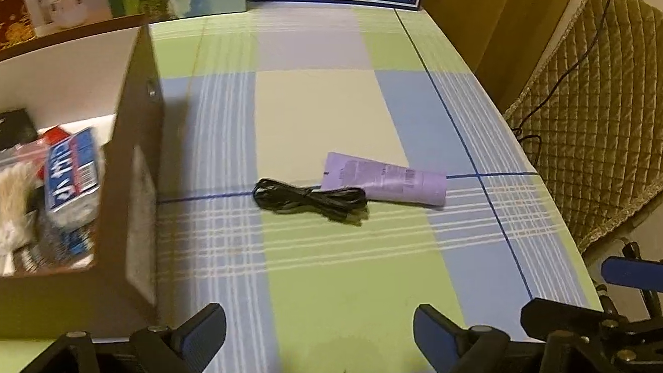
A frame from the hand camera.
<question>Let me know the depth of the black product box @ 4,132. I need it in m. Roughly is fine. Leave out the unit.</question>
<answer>0.27</answer>
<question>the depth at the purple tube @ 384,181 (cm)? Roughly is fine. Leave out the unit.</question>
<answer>32</answer>
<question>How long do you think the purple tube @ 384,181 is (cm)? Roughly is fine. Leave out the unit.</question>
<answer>11</answer>
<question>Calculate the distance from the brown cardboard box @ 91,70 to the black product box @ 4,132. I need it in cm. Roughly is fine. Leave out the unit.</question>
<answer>12</answer>
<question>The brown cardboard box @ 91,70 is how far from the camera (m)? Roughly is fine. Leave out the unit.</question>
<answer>0.29</answer>
